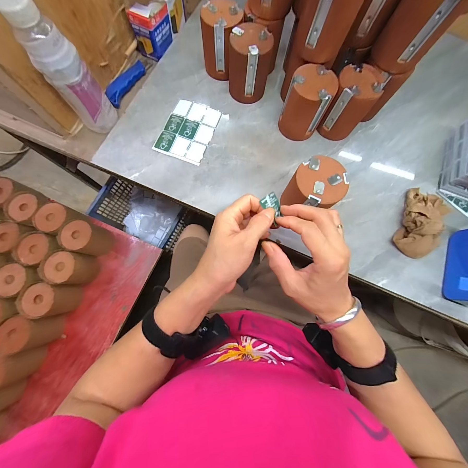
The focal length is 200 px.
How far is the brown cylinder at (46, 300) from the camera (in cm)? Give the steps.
Edge pixels: (15, 304), (84, 291)
True size ≈ 18.3 cm
Size in pixels = √((84 − 15)² + (304 − 291)²) = 70 px
Distance = focal length × true size / size in pixels = 200 × 18.3 / 70 = 52.3 cm
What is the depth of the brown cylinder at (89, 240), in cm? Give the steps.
Edge pixels: (58, 232), (113, 244)
True size ≈ 16.0 cm
Size in pixels = √((113 − 58)² + (244 − 232)²) = 56 px
Distance = focal length × true size / size in pixels = 200 × 16.0 / 56 = 57.1 cm
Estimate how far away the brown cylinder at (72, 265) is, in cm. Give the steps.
Edge pixels: (38, 267), (100, 268)
True size ≈ 16.8 cm
Size in pixels = √((100 − 38)² + (268 − 267)²) = 62 px
Distance = focal length × true size / size in pixels = 200 × 16.8 / 62 = 54.2 cm
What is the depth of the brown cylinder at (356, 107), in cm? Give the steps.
Edge pixels: (367, 64), (337, 140)
True size ≈ 15.8 cm
Size in pixels = √((367 − 337)² + (140 − 64)²) = 82 px
Distance = focal length × true size / size in pixels = 200 × 15.8 / 82 = 38.5 cm
